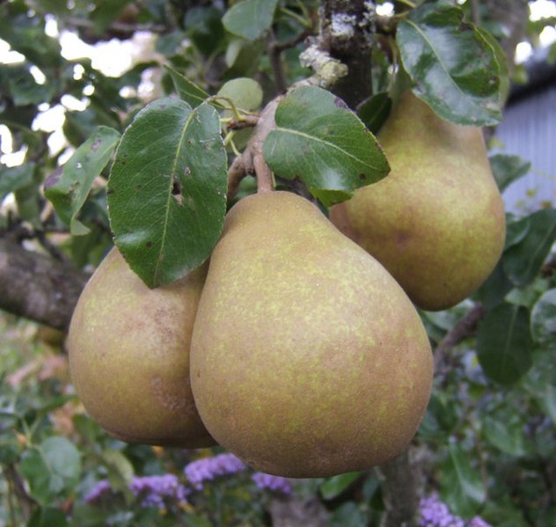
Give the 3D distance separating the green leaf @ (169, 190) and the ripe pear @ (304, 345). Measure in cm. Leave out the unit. 7
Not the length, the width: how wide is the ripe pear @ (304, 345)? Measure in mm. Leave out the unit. 75
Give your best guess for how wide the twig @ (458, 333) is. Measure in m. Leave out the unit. 0.01
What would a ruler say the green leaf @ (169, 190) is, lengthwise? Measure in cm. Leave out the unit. 6
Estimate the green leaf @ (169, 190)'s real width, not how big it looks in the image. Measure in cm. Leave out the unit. 4
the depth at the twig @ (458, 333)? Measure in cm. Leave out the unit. 54
